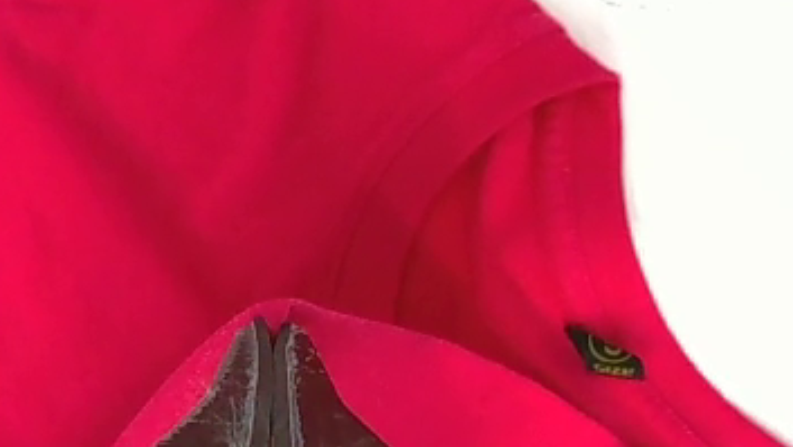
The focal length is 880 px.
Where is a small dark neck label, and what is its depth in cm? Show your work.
Pixel: (607, 360)
Edge pixels: (574, 342), (643, 379)
Size in the image = √((643 − 574)² + (379 − 342)²) = 78 px
Real size ≈ 2.1 cm
Distance = focal length × real size ÷ size in the image = 880 × 2.1 ÷ 78 = 23.7 cm
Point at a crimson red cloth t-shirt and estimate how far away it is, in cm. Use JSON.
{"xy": [93, 79], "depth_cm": 27.4}
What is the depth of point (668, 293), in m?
0.245
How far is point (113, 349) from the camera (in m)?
0.282
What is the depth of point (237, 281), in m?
0.270
